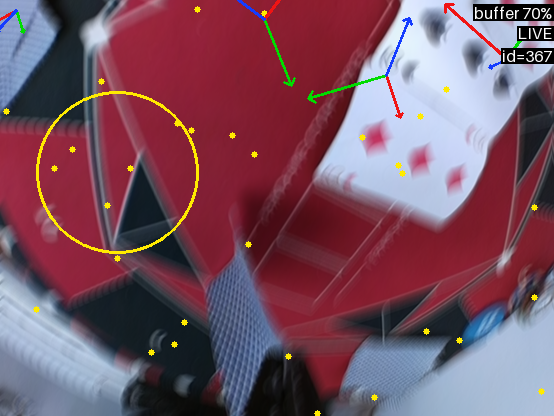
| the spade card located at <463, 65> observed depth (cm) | 10.9 |
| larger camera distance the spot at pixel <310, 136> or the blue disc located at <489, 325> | blue disc located at <489, 325> |
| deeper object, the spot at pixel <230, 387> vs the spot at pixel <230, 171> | spot at pixel <230, 171> |
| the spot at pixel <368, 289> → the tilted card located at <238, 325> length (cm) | 9.1 |
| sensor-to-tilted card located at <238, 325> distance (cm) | 12.1 |
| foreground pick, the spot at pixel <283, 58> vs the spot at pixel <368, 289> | spot at pixel <283, 58> |
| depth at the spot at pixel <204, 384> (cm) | 22.1 |
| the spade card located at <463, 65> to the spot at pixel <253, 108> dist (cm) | 10.1 |
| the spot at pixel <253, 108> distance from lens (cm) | 12.1 |
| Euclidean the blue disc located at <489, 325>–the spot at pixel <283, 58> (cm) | 27.7 |
